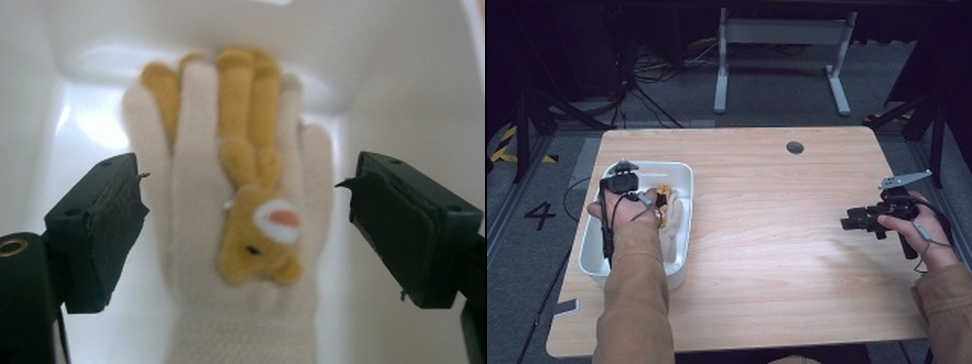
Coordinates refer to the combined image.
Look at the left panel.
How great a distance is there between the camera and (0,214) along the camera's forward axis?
147 millimetres

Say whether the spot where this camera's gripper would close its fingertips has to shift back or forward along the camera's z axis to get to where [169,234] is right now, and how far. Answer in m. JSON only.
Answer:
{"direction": "forward", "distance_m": 0.063}

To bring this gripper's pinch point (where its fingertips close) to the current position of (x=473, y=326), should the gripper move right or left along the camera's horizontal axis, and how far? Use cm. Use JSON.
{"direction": "right", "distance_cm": 4.8}

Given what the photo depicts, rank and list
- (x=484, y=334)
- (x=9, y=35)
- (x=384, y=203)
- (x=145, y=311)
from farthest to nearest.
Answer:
(x=145, y=311)
(x=9, y=35)
(x=384, y=203)
(x=484, y=334)

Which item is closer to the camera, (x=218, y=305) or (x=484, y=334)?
(x=484, y=334)

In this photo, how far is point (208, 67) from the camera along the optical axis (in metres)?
0.194

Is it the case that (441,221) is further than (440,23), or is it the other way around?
(440,23)

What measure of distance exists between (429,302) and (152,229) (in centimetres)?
14.0

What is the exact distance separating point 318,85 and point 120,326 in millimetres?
191

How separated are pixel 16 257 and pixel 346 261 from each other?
0.596 feet

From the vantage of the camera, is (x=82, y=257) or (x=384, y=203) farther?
(x=384, y=203)

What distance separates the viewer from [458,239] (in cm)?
7.2

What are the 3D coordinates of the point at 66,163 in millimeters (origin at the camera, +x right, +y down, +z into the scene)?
(-100, -11, 181)

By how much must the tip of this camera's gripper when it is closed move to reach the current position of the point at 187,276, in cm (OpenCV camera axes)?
(-2.6, 5.1, 5.2)

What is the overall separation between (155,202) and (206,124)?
2.02 inches

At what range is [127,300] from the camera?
172mm

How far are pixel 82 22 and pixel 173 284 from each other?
15.3cm

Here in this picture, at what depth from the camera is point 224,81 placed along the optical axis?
19.2cm

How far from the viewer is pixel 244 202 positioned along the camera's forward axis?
0.545 ft

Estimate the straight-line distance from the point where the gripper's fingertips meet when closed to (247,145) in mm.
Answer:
76

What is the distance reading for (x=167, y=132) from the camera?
185 millimetres

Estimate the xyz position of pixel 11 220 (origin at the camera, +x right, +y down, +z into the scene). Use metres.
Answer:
(-0.114, 0.019, 0.155)

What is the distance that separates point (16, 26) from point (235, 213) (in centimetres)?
13.4

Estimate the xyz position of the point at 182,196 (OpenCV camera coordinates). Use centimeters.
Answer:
(-3.1, 0.8, 17.1)

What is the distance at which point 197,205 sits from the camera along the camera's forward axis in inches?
6.69

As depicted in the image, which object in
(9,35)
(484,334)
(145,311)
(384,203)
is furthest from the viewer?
(145,311)

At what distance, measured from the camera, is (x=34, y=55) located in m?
0.163
